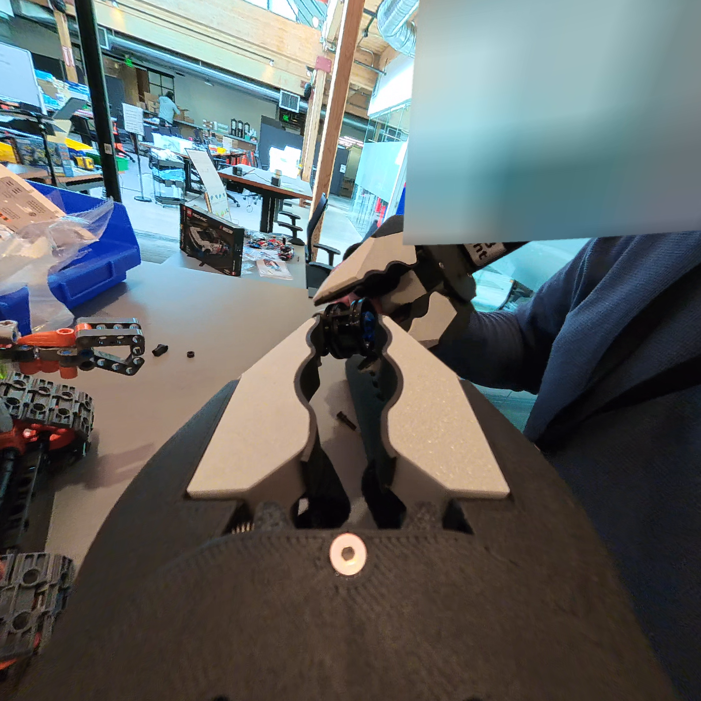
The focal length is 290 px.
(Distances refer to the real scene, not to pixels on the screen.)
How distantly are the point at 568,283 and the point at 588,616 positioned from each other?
15.13 inches

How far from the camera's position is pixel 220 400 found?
0.086 metres

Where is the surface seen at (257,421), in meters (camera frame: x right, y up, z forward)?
(-0.025, -0.019, 0.079)

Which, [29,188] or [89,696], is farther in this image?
[29,188]

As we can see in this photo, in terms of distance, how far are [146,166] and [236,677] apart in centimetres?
649.7

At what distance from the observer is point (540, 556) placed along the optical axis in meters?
0.052

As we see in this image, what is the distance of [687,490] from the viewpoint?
6.07 inches

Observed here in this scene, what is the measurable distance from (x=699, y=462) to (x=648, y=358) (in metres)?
0.068

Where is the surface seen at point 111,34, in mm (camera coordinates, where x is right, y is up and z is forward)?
(-3984, 5270, 4910)

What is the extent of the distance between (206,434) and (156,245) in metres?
3.792

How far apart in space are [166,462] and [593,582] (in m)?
0.086

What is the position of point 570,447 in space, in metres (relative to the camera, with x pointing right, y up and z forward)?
(0.167, -0.073, 0.223)

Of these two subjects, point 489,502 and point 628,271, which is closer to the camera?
point 489,502

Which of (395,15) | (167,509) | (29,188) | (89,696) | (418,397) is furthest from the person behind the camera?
(395,15)

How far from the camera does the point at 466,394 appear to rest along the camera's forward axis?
0.288 feet

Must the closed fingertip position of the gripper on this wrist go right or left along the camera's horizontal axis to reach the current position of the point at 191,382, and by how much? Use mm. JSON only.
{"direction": "left", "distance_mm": 161}

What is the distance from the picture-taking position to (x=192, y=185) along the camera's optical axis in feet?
16.022

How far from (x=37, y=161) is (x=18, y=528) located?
3.258 m

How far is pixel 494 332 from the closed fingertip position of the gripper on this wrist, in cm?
29.5

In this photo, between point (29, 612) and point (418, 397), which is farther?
point (29, 612)

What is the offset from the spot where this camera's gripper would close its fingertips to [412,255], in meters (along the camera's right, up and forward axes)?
(0.043, 0.051, 0.053)

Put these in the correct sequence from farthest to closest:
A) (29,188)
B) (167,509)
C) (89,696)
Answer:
(29,188)
(167,509)
(89,696)

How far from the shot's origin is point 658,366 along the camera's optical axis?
185 mm

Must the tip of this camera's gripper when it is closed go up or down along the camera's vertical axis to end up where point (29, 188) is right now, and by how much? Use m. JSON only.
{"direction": "up", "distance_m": 0.188}

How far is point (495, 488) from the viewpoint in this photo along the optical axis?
0.063 m

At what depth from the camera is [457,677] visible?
0.038 meters

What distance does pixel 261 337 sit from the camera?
39.7 cm
